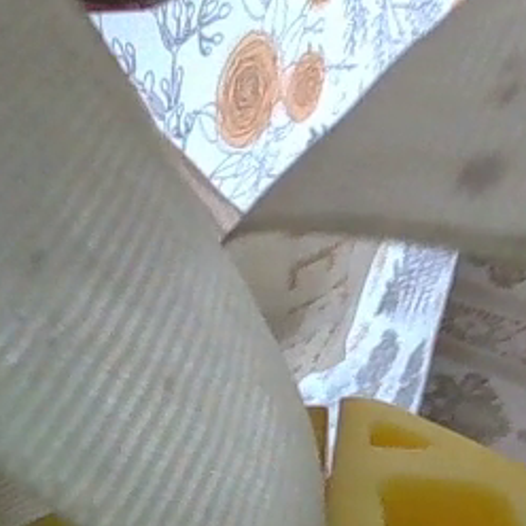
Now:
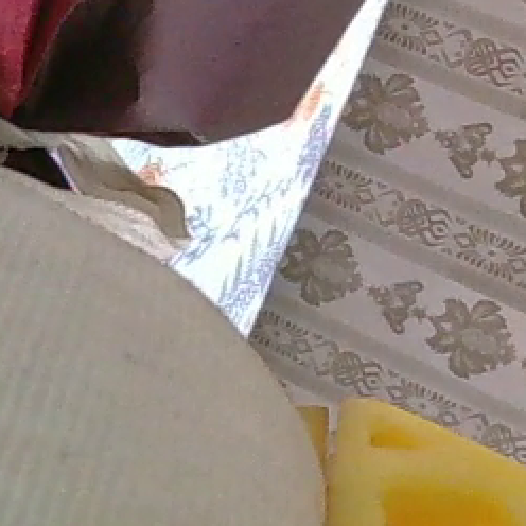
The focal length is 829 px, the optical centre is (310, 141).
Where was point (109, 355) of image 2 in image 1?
moved
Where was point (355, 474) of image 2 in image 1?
on the gripper
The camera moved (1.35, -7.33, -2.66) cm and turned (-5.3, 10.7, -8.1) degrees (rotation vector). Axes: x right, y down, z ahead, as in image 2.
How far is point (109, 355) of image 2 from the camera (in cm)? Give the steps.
Match in image 1: it moved, so can't triangulate
Estimated depth ≈ 5.5 cm
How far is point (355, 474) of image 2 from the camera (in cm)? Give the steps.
Match in image 1: it moves with the camera, so can't triangulate
Estimated depth ≈ 7.3 cm
